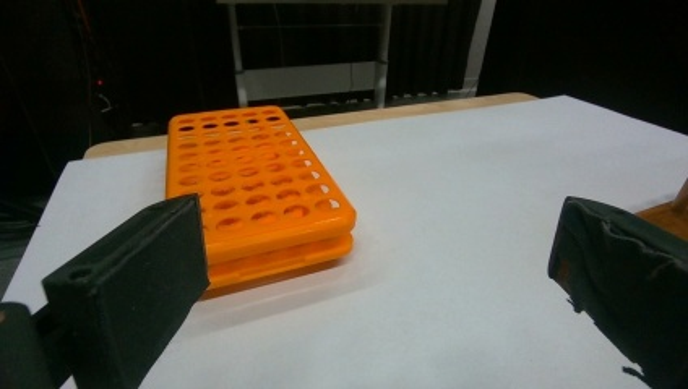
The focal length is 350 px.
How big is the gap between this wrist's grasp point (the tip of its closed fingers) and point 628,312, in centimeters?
6.6

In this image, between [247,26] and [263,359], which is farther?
[247,26]

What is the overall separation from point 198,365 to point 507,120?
0.527 m

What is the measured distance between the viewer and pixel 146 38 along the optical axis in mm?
1542

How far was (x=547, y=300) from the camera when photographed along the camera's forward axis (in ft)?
0.805

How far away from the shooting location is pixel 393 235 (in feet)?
0.989

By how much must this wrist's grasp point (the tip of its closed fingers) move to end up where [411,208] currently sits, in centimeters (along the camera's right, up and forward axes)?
(5.5, -0.5, 22.3)

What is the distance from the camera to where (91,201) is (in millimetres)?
330

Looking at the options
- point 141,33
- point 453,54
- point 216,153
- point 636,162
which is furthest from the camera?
point 453,54

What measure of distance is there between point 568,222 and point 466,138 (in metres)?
0.428

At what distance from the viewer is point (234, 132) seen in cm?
36.2

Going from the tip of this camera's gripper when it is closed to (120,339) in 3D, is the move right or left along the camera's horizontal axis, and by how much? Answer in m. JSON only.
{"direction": "left", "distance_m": 0.048}

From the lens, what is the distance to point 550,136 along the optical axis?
19.55 inches

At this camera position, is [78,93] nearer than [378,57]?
Yes

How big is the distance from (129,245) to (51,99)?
1442 millimetres

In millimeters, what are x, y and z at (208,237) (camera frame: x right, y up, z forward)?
(-84, -26, 218)

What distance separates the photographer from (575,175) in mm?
402

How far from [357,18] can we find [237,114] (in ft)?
6.012

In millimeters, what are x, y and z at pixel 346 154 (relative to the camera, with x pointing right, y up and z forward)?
(3, 49, 427)

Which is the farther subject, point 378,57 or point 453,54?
point 453,54

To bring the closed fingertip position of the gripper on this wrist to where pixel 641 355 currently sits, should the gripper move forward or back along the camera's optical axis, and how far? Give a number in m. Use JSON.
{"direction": "back", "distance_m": 0.048}

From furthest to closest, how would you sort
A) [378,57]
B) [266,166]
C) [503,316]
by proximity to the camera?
1. [378,57]
2. [266,166]
3. [503,316]

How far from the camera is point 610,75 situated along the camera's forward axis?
1049mm

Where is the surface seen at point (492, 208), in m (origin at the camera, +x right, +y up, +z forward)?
(0.144, -0.013, 0.342)

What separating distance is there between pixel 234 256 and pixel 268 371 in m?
0.070

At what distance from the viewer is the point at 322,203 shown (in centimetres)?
25.8

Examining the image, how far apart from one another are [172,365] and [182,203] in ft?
0.528
